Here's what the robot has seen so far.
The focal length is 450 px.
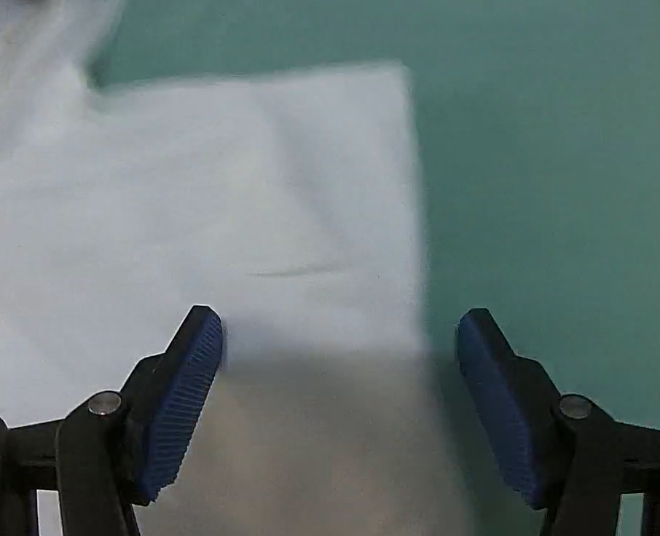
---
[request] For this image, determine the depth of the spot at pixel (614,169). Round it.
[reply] 14 centimetres.
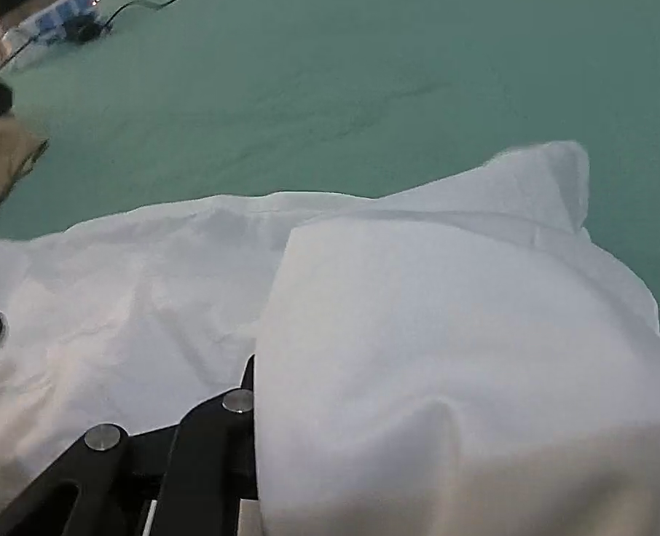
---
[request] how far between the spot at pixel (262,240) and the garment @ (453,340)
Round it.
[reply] 18 centimetres.
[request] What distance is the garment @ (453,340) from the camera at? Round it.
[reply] 10 centimetres.
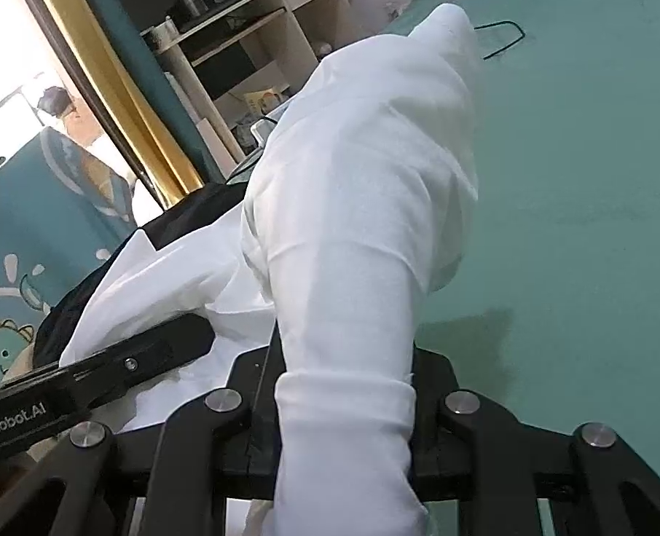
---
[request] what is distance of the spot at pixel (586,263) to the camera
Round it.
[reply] 28 centimetres.
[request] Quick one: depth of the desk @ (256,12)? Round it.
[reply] 152 centimetres.
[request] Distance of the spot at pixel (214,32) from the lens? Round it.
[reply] 142 centimetres.
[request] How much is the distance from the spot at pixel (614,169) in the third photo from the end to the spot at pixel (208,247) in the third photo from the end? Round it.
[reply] 14 centimetres.
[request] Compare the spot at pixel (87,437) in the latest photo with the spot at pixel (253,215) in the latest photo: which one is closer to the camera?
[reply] The spot at pixel (87,437) in the latest photo.
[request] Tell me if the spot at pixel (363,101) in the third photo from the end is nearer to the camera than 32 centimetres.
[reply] Yes.
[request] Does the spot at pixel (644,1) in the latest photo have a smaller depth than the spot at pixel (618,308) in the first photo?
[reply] No.
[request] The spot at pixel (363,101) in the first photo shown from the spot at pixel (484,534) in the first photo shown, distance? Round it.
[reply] 14 centimetres.
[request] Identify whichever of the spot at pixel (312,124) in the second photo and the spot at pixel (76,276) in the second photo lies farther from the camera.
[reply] The spot at pixel (312,124) in the second photo.
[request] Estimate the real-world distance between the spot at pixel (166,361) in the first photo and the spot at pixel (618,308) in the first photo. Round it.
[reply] 13 centimetres.
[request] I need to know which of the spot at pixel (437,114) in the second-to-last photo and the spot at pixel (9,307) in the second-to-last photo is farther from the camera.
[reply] The spot at pixel (437,114) in the second-to-last photo.
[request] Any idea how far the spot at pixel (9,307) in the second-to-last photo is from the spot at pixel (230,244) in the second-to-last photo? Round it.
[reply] 17 centimetres.
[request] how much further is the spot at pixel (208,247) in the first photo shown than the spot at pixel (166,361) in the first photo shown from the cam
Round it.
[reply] 3 centimetres.
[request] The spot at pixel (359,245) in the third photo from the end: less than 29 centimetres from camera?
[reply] Yes.
